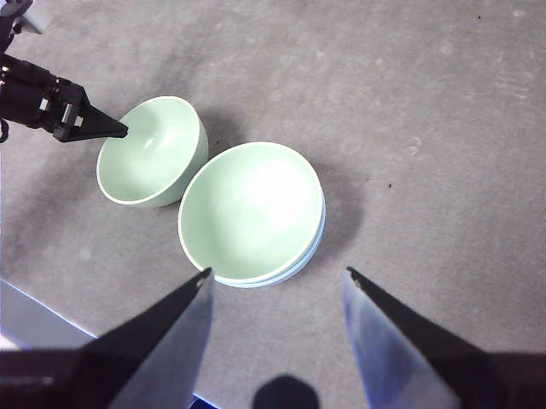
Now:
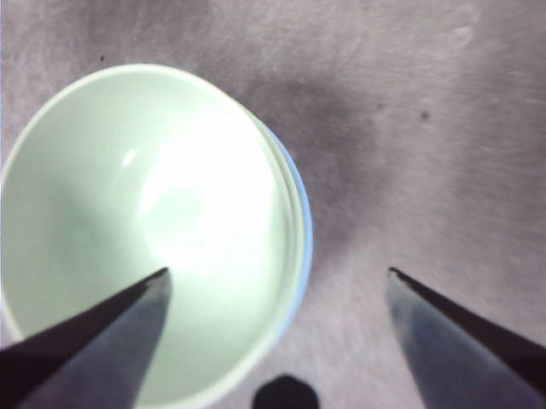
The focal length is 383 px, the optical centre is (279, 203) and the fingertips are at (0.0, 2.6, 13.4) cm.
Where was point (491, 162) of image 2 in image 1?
[421, 210]
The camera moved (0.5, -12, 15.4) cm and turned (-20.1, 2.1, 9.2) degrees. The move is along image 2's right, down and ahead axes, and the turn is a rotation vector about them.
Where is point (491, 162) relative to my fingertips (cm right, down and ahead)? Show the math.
Same point in image 1: (421, 210)
Lens distortion: small
With the camera's turn undone = (421, 210) rotated by (20.1, -2.1, -9.2) degrees = (402, 48)
Parallax in y = 48 - 162 = -114 px
Pixels from centre = 48 - 203 = -155 px
Depth = (focal length * move down - pixels from centre * move ahead) / parallax = (383 * (-12) - (-155) * 15.4) / (-114) = (-4596 - (-2387)) / (-114) = -2209 / (-114) = 19.4 cm
Right of the camera = (x - centre x) * depth / focal length = (491 - 279) * 19.4 / 383 = 10.7 cm
Down from the camera = (y - centre y) * depth / focal length = (162 - 203) * 19.4 / 383 = -2.1 cm
From the fingertips = (right, down, depth) - fingertips = (10.7, -2.1, 19.4) - (0.0, 2.6, 13.4) = (10.7, -4.7, 6.0) cm
Between the fingers? no
